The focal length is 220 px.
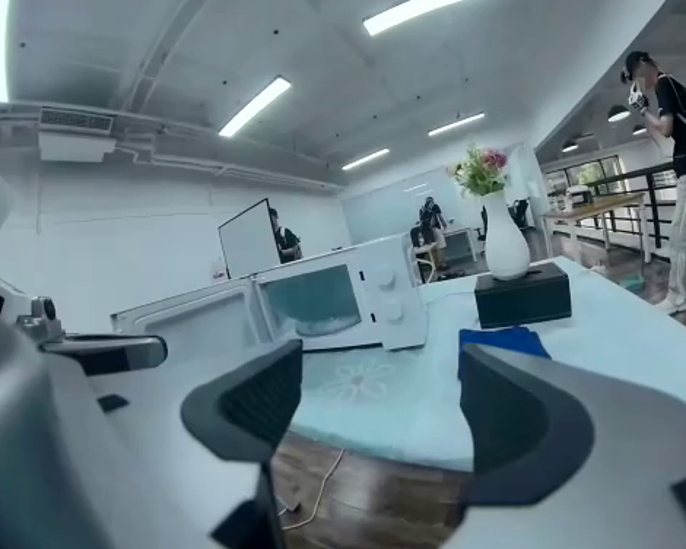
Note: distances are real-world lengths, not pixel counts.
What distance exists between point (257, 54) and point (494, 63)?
4.217 meters

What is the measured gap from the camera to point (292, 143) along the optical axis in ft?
14.969

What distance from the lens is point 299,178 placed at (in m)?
4.846

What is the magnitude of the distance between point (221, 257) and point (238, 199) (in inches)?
48.94

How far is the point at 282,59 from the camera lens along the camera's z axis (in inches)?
87.04

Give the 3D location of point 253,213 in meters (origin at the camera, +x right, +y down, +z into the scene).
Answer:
(-1.045, -0.668, 2.416)

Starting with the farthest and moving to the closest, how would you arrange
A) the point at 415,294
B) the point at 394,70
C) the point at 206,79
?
the point at 394,70 > the point at 206,79 > the point at 415,294

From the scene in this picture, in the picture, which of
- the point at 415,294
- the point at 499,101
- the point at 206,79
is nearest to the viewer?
the point at 415,294

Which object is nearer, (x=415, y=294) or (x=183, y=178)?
(x=415, y=294)

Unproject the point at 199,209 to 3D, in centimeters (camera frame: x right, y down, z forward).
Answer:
(-250.2, -102.7, 341.3)

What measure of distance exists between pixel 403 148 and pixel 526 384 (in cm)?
639.4

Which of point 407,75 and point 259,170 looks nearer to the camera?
point 407,75

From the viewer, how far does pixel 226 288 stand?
0.542m

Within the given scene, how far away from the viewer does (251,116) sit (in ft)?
7.500

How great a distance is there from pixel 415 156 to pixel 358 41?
351.7 cm

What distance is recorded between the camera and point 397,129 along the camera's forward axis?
4862 millimetres

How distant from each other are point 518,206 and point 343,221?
16.049 feet

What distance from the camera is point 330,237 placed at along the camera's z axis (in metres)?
5.970

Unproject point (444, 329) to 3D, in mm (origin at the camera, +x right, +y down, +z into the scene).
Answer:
(251, 145, 520)

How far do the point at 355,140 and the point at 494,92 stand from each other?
3.765m

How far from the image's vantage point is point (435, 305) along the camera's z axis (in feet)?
2.231

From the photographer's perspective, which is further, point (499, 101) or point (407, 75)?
point (499, 101)

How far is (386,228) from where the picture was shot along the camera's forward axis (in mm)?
5803
